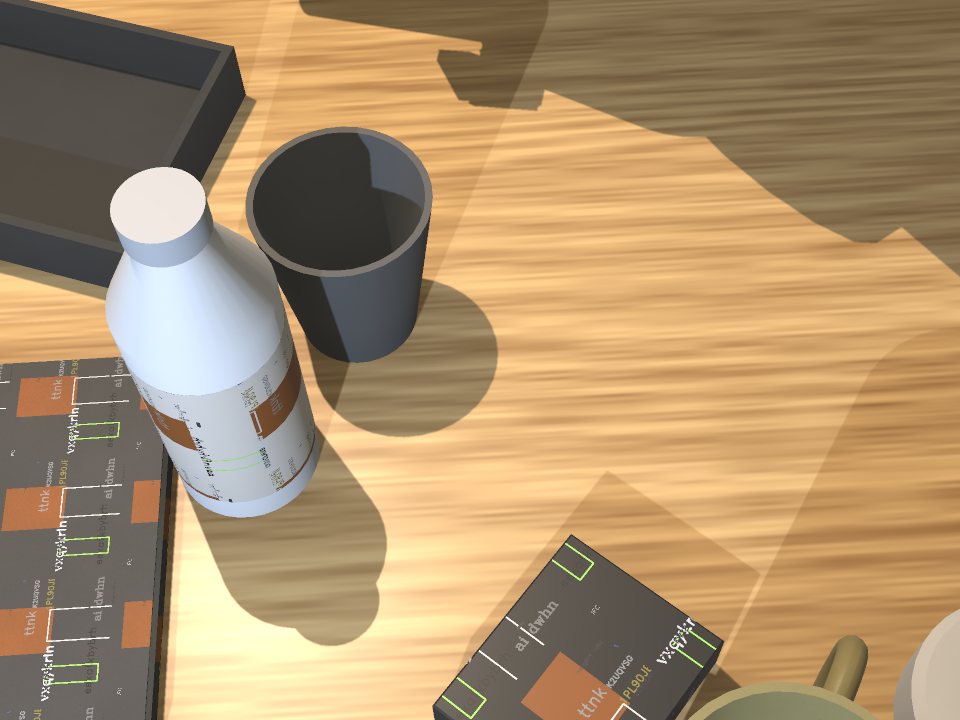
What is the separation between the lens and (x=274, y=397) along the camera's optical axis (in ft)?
1.647

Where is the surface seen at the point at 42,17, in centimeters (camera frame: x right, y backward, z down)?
(-21.4, -67.1, -16.7)

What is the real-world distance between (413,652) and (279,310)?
149mm

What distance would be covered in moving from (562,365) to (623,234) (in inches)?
2.99

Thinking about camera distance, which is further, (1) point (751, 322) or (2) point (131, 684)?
(1) point (751, 322)

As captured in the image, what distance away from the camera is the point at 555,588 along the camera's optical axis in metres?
0.519

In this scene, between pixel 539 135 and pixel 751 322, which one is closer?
pixel 751 322

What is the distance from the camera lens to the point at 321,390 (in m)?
0.595

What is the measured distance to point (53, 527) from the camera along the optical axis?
1.784ft

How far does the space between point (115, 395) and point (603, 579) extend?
0.217m

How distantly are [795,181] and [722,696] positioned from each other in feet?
1.018

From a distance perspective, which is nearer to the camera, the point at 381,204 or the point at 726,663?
the point at 726,663

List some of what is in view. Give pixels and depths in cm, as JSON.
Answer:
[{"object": "bottle", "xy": [209, 348], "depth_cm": 45.8}]

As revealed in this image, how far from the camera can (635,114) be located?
0.670 meters

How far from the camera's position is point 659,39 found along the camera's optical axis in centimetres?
69.4

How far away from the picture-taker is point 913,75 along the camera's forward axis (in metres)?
0.679

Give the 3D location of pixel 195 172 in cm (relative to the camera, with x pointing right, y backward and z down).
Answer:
(-13.4, -64.5, -8.8)

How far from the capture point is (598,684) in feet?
1.640
